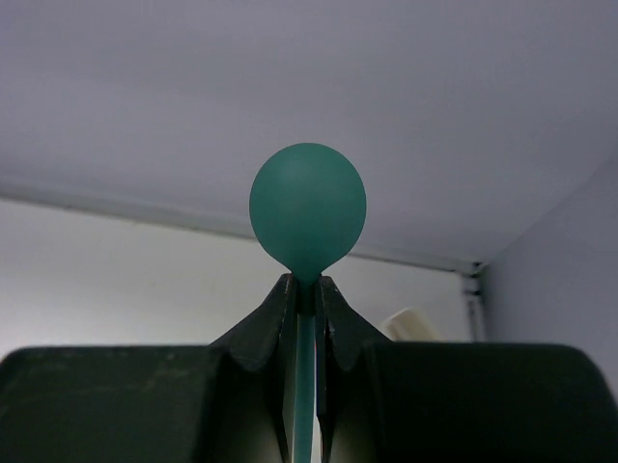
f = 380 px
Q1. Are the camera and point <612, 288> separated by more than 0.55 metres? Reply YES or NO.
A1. NO.

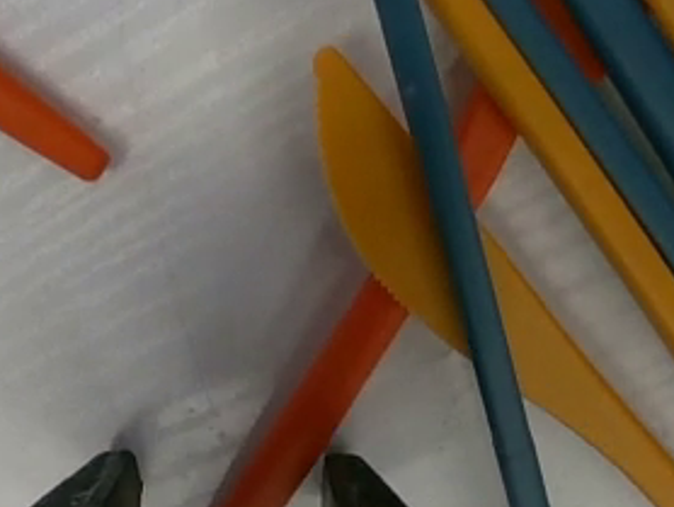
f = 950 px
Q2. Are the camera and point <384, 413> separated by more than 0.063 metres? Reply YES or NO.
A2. YES.

